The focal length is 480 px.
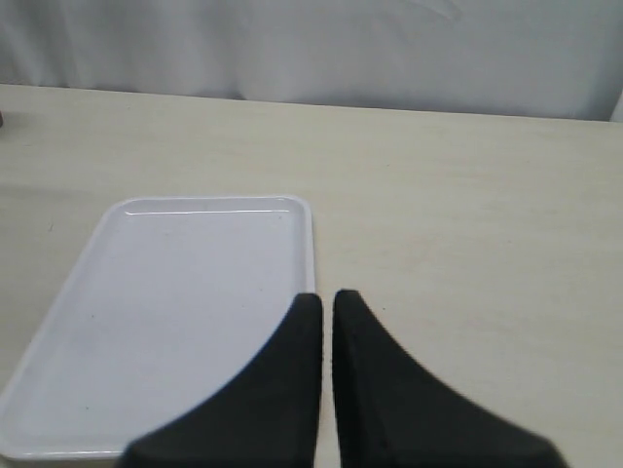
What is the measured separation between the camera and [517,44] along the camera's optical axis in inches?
25.43

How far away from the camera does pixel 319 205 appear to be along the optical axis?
1.633ft

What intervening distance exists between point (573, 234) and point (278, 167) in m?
0.314

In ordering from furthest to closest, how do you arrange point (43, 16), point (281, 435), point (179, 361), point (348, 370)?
1. point (43, 16)
2. point (179, 361)
3. point (348, 370)
4. point (281, 435)

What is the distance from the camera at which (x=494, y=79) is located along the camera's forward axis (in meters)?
0.677

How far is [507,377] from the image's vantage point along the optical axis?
1.069 ft

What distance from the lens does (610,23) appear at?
1.999ft

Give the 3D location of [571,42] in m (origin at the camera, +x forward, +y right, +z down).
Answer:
(0.631, 0.340, -0.224)

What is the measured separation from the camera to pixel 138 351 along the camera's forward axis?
0.346 metres

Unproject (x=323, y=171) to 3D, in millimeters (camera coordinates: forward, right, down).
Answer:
(557, 16, -50)

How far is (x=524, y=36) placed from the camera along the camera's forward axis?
639 millimetres

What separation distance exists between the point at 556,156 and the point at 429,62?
216mm

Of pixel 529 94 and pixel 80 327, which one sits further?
pixel 529 94

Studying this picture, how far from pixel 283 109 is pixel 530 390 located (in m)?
0.508

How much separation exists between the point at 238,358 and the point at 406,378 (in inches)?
11.17

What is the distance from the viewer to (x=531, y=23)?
62.9 cm

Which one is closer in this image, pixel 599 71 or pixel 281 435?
pixel 281 435

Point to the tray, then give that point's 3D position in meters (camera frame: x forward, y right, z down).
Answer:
(195, 283), at (0.403, -0.096, 0.057)
